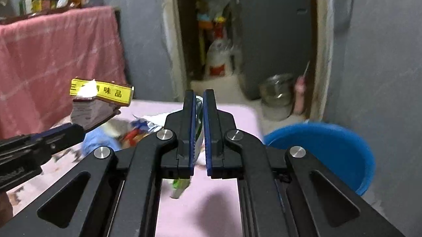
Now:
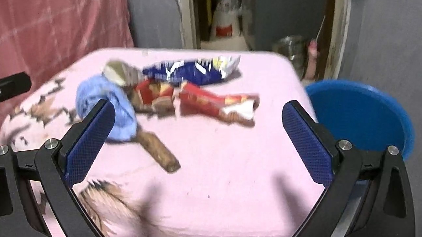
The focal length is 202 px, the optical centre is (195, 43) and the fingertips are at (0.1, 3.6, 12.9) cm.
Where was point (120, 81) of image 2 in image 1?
[113, 133]
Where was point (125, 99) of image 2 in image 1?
[117, 147]
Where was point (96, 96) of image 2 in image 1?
[95, 144]
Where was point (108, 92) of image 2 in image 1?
[104, 142]
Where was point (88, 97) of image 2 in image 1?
[90, 143]
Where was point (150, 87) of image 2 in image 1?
[137, 137]
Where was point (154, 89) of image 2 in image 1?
[140, 139]
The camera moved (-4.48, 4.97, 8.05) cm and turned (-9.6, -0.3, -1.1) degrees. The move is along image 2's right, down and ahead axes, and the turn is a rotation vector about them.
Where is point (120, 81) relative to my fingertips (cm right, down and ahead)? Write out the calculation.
In image 1: (113, 133)
Lens distortion: too large to triangulate
Depth ≈ 22.2 cm
Right of the camera ≈ -8.9 cm
Down from the camera ≈ 4.6 cm
Offset = (right, down, depth) − fingertips = (-8.9, 4.6, 22.2) − (0.1, 3.6, 12.9) = (-9.0, 1.0, 9.3) cm
Between the fingers? no
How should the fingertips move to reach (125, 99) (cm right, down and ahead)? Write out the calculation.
In image 1: (117, 147)
Lens distortion: too large to triangulate
Depth ≈ 20.6 cm
Right of the camera ≈ -7.7 cm
Down from the camera ≈ 6.2 cm
Offset = (right, down, depth) − fingertips = (-7.7, 6.2, 20.6) − (0.1, 3.6, 12.9) = (-7.8, 2.6, 7.7) cm
Between the fingers? no
